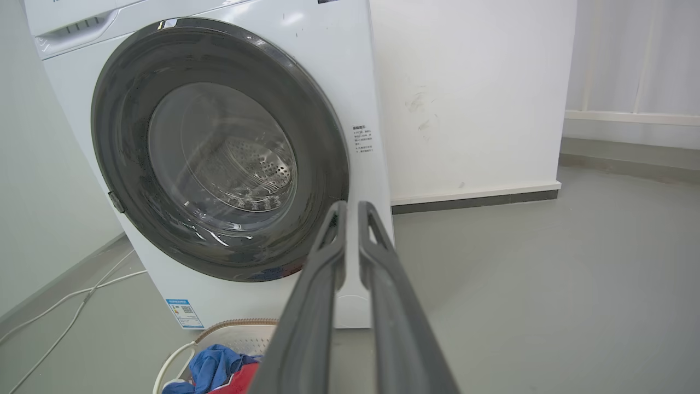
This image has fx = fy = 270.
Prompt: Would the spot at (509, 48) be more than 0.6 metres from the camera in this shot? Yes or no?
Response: Yes

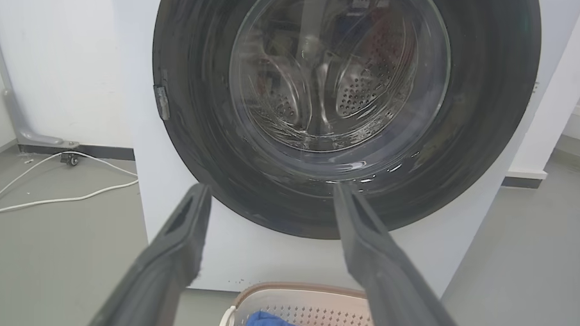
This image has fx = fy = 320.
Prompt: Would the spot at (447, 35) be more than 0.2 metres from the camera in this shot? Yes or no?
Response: Yes

